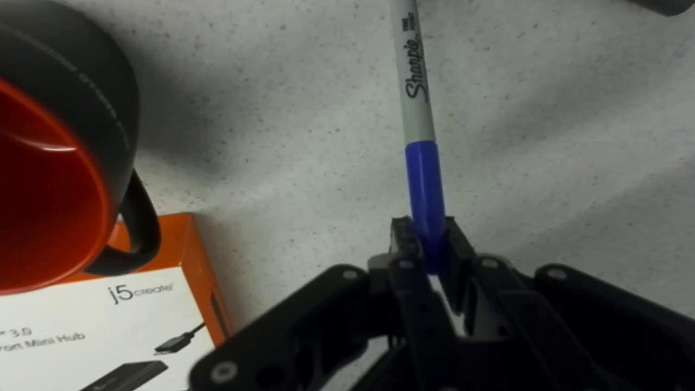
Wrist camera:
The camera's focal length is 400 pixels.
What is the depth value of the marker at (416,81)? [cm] 16.0
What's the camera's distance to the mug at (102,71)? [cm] 14.1
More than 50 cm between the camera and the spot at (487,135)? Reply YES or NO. NO
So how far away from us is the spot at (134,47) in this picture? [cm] 17.6
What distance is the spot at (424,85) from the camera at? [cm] 16.1
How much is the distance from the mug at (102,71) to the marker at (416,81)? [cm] 11.6
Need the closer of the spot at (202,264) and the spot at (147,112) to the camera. spot at (147,112)
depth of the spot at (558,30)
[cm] 20.8
